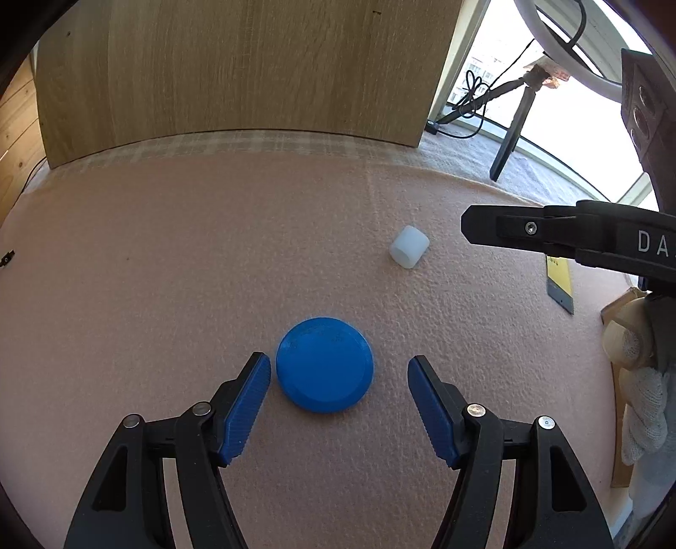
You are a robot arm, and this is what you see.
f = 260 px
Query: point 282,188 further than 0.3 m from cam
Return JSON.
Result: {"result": false}
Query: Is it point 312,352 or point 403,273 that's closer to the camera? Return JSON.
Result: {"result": "point 312,352"}
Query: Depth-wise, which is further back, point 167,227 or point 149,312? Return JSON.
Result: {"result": "point 167,227"}
